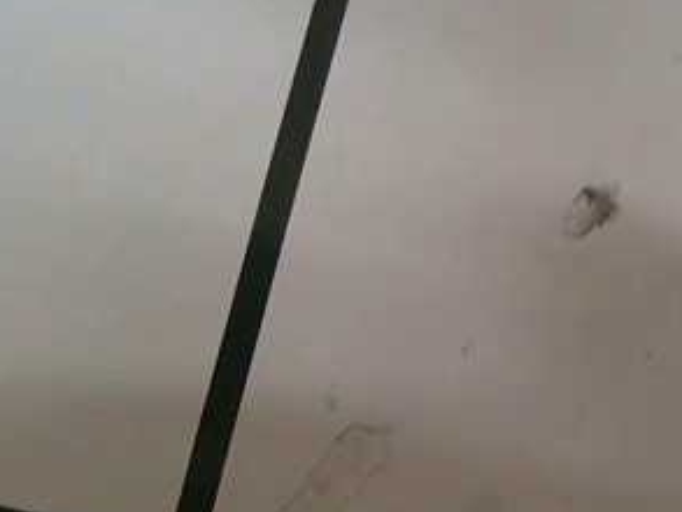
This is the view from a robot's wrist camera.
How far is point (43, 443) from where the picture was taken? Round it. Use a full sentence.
The z-distance from the camera to point (43, 443) is 11 centimeters.
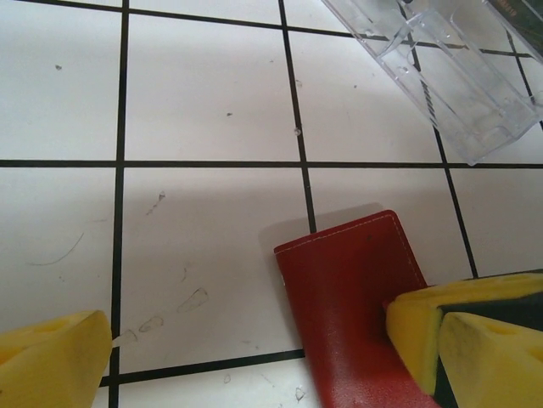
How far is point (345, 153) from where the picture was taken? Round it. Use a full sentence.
The z-distance from the camera to point (345, 153) is 20 centimeters.
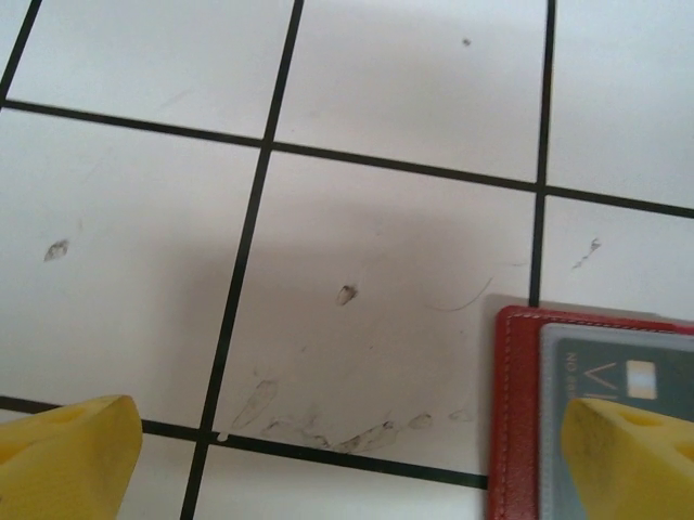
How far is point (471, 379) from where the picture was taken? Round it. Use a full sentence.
The z-distance from the camera to point (471, 379) is 14 centimeters.
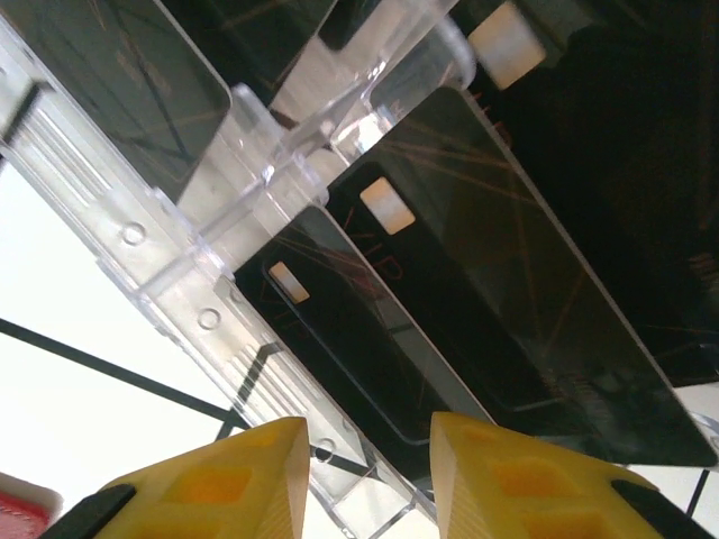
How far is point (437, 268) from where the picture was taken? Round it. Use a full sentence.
The z-distance from the camera to point (437, 268) is 9 centimeters.
